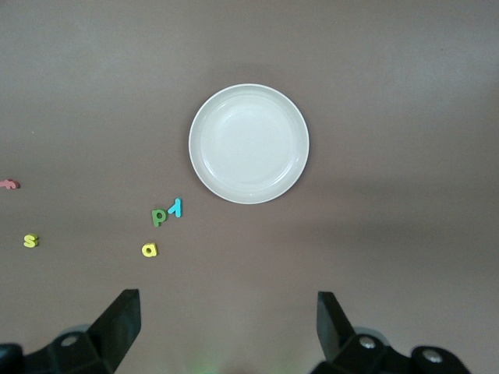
The remaining forward travel before the fingers are even with the beige plate at (248,143) is 14 in.
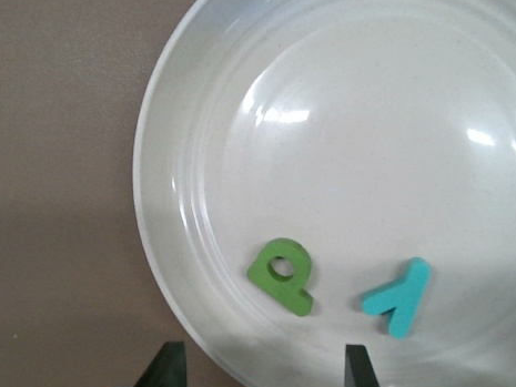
The remaining forward travel before the fingers are even with the beige plate at (216,109) is 1 in.
